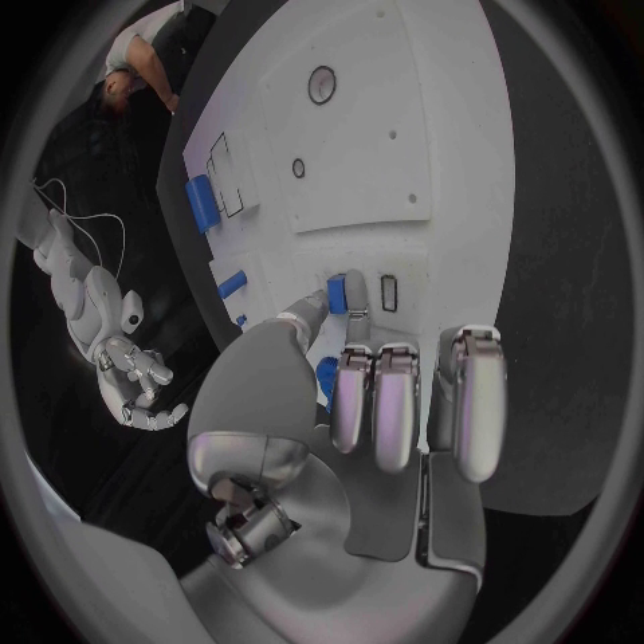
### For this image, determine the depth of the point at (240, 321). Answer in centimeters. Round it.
It's roughly 26cm from the lens.

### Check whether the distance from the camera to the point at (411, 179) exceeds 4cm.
yes

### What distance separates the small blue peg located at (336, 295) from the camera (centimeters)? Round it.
Somewhere near 13cm.

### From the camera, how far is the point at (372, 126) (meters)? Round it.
The depth is 0.08m.

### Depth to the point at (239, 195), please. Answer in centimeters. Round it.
Depth: 14cm.

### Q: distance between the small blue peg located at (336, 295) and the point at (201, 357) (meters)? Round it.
Straight line: 1.27m.

